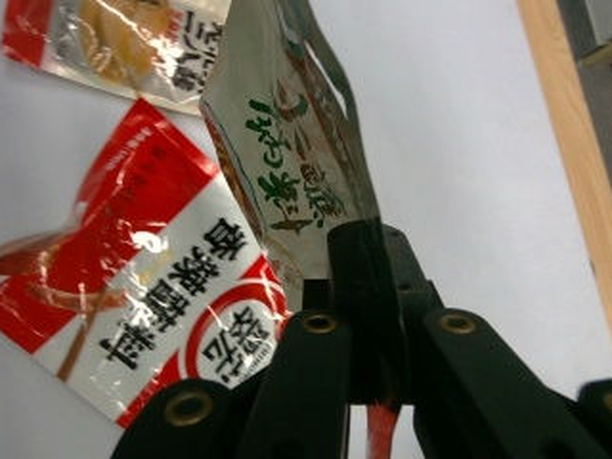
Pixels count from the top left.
Relative to the point at (35, 52), how far back does the point at (368, 146) sit? Measure in meters. Just the number.
0.073
What's the camera depth reading for the packet at (291, 144)? Measure in meters. Just the number.
0.107
Kindly provide the distance between the packet at (291, 144) and the point at (35, 52). Measure in meters. Just the number.
0.234
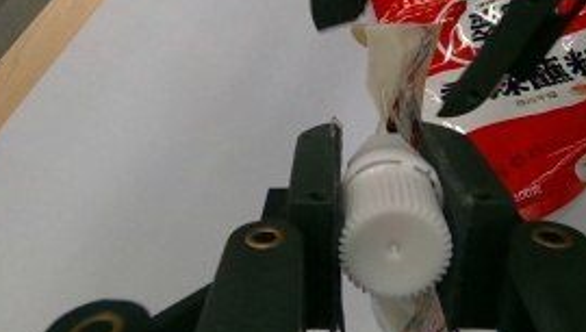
Relative to the point at (454, 289), how far back does the point at (506, 159) sit? Measure in meters. Just the number.
0.181
What's the camera depth reading for the white ribbed cap at (393, 239)? Measure in meters. Just the number.
0.079
Kindly provide the distance between the white ribbed cap at (393, 239) and the point at (506, 159). Measure in meters. Just the number.
0.209
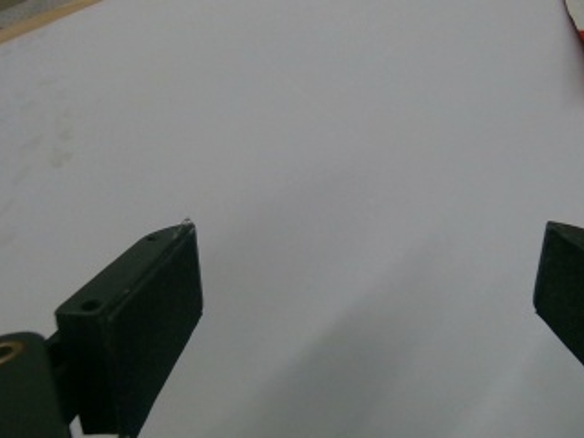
Relative to the point at (156, 418), how far back does the point at (201, 208) sit? Measure in meters. Just the number.
0.055
What's the camera depth reading for the point at (230, 130)? Measure in meters. Just the number.
0.229
Kindly provide the distance between the point at (123, 402) and the point at (201, 208). Measure in meters. Just the number.
0.135
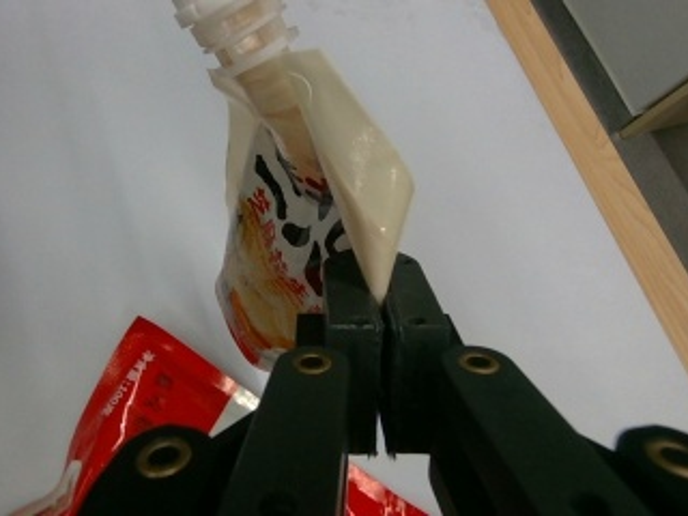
Relative to the pouch at (302, 216), how far back does the point at (24, 312) sit? Measure in meters. Just the number.
0.129
What's the camera depth reading for the point at (532, 392)? Measure in meters. Just the number.
0.065
Kindly provide the distance between the point at (93, 308) and the pouch at (302, 216). Measure in meters. Just the number.
0.195
